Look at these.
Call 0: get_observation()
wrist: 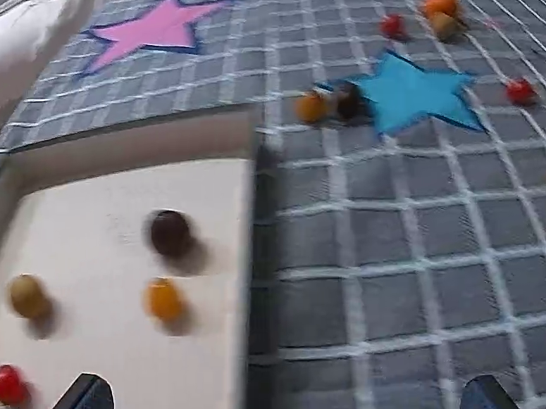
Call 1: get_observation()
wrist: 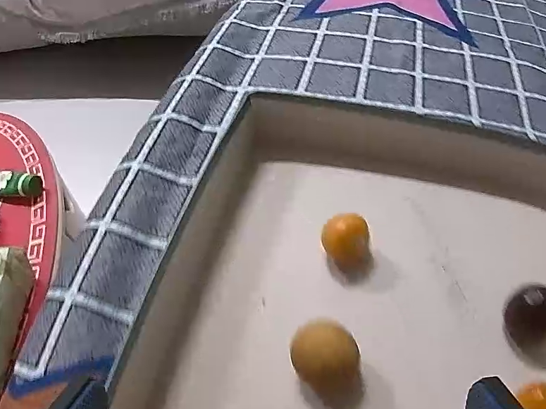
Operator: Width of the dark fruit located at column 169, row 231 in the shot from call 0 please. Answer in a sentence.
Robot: The dark fruit located at column 169, row 231 in the shot from call 0 has a width of 1.0 in.
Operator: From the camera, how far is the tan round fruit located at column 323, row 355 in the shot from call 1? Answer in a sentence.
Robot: Relative to the camera, the tan round fruit located at column 323, row 355 in the shot from call 1 sits at a depth of 6.2 in.
